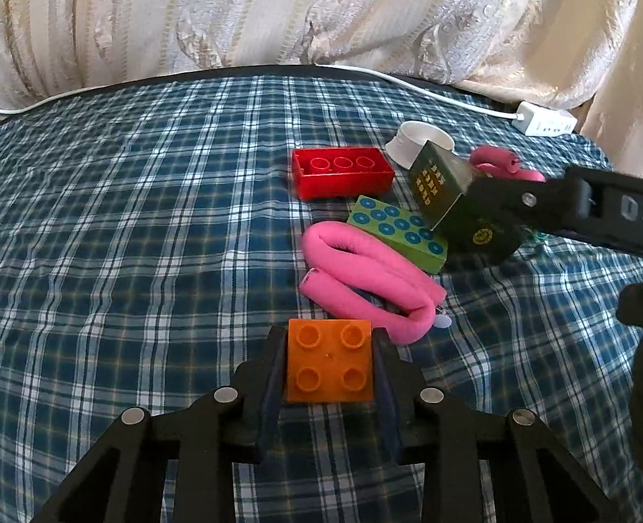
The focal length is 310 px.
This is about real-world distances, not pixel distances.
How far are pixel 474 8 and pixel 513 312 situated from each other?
1.155 ft

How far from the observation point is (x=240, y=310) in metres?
0.148

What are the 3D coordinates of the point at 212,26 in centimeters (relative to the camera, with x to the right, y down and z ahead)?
(-14.4, -30.6, 30.7)

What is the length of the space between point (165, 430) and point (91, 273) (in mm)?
132

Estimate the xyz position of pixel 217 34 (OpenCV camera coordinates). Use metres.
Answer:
(-0.140, -0.299, 0.321)

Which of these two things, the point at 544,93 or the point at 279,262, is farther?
the point at 544,93

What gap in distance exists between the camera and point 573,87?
0.287m

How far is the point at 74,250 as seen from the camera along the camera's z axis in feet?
0.511

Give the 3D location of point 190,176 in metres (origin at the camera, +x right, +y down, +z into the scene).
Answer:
(-0.096, -0.061, 0.209)

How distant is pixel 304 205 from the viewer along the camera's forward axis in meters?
0.201

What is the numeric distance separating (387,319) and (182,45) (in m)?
0.424

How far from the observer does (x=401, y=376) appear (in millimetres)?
85

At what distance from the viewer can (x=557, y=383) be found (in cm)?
13.6

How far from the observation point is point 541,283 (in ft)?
0.584

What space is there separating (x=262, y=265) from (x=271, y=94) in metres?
0.236

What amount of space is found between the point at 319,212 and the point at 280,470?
0.149m

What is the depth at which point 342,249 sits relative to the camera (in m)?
0.166

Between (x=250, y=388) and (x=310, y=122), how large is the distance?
0.256 metres

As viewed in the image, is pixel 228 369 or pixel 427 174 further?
pixel 427 174

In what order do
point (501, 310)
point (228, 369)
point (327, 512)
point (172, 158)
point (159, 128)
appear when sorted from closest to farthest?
1. point (327, 512)
2. point (228, 369)
3. point (501, 310)
4. point (172, 158)
5. point (159, 128)

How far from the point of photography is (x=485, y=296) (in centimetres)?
16.5

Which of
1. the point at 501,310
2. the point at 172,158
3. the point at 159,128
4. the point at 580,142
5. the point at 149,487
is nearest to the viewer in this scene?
the point at 149,487

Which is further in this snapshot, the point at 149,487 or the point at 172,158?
the point at 172,158
